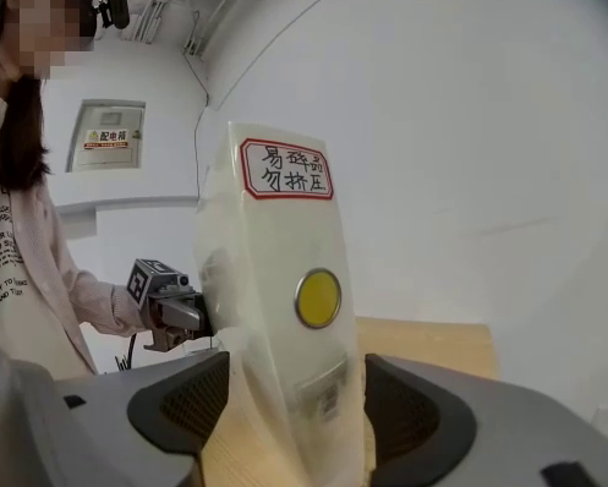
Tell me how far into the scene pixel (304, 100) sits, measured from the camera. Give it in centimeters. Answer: 64.0 cm.
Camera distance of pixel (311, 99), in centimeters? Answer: 62.0 cm.
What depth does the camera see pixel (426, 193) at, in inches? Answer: 17.1 in.
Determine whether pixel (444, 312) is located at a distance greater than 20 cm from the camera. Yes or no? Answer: Yes.
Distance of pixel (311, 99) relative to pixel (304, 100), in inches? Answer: 1.4 in.
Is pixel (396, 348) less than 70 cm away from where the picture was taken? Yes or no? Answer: Yes.
